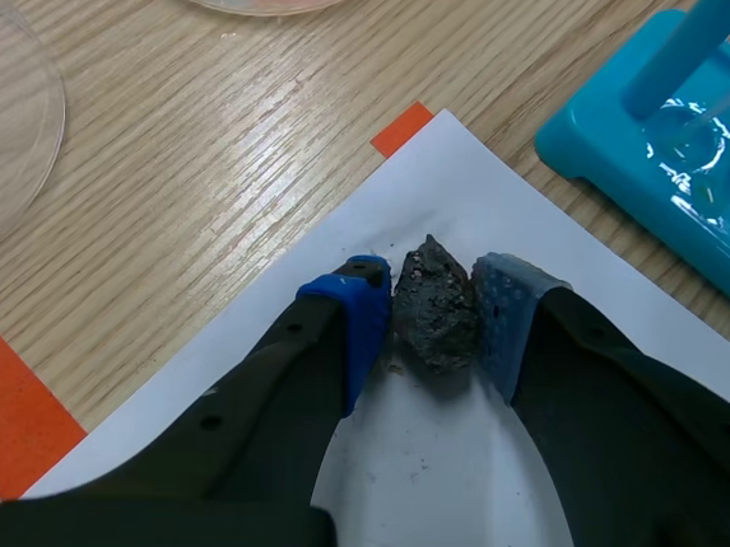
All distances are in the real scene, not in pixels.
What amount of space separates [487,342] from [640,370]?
0.145 feet

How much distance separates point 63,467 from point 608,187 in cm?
13.9

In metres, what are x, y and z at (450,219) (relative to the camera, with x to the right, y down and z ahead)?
(0.022, -0.014, 0.126)

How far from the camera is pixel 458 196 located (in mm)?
128

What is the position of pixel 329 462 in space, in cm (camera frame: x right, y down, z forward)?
(-0.8, 4.1, 10.7)

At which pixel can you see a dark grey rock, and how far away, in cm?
(435,304), 12.0 cm

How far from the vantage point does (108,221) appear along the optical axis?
12.4cm

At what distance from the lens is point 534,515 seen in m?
0.105

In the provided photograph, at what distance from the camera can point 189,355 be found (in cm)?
11.4

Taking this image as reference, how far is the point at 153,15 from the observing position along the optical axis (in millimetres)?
144

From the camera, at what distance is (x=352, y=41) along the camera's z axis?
143 mm

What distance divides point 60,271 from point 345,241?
67 mm

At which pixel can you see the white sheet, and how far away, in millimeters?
(445, 485), 106 millimeters

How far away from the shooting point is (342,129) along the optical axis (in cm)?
13.4

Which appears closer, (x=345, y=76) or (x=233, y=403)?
(x=233, y=403)

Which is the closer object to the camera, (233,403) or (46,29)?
(233,403)

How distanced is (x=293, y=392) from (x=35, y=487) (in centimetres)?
6.3

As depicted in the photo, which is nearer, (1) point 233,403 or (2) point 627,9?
(1) point 233,403

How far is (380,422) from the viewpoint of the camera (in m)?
0.110
